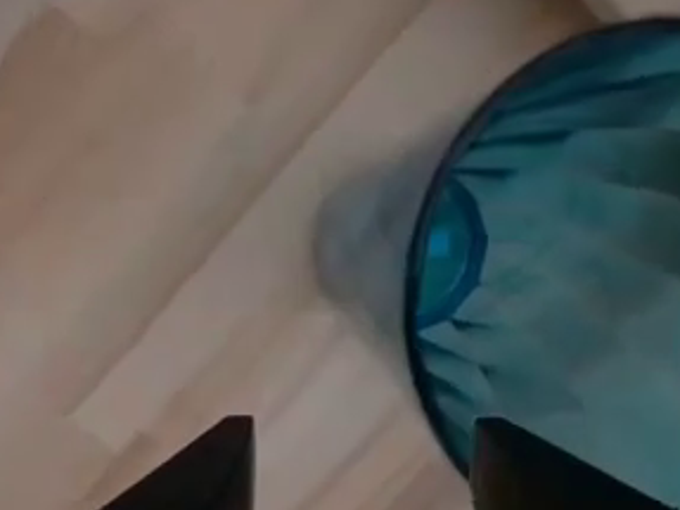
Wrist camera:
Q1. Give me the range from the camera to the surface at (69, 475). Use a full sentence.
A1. Seen from the camera, the surface at (69, 475) lies at a depth of 26.2 cm.

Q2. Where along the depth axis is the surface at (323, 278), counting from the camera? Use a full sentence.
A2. The scene depth at the surface at (323, 278) is 27.9 cm.

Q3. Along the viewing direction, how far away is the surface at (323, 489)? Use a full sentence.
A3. Judging by eye, the surface at (323, 489) is 28.4 cm from the camera.

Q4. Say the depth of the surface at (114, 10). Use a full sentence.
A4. Along the camera's viewing axis, the surface at (114, 10) is 25.8 cm out.

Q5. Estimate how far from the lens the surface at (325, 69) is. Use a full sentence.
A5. The camera sees the surface at (325, 69) at a depth of 27.5 cm.

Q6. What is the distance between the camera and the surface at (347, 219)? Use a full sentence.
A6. Measured from the camera, the surface at (347, 219) is 28.0 cm away.

